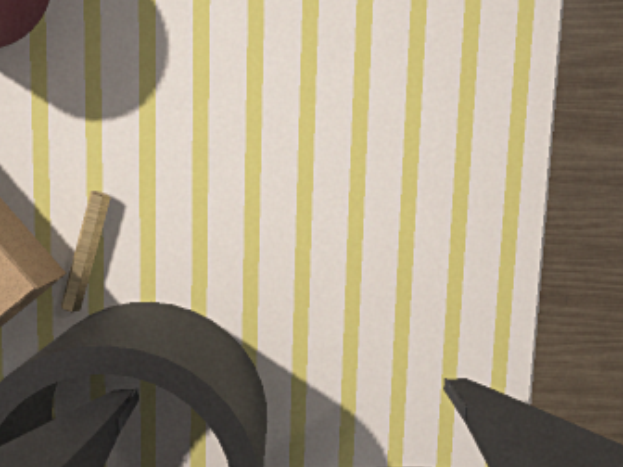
the point at (477, 195) observed depth ... 20 centimetres
depth reading for the point at (477, 304) ... 20 centimetres
the point at (362, 462) depth ... 21 centimetres
est. distance the point at (188, 310) to the point at (362, 462) ... 9 centimetres
the point at (17, 189) camera range ... 19 centimetres
camera-to-point at (379, 362) distance ... 21 centimetres
